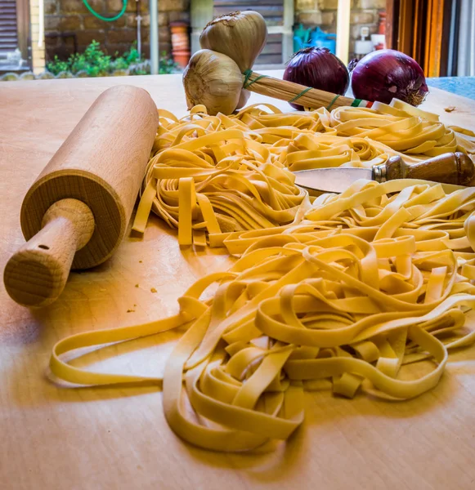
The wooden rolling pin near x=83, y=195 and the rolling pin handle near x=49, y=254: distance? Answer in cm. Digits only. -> 7.8
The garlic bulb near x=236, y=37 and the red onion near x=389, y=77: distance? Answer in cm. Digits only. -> 16.5
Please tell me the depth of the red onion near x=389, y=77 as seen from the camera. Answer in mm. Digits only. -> 1103
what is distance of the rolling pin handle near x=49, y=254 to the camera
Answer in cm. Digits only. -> 67.9
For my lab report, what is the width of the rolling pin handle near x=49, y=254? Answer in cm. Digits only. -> 3.2
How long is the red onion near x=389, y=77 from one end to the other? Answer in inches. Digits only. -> 3.1
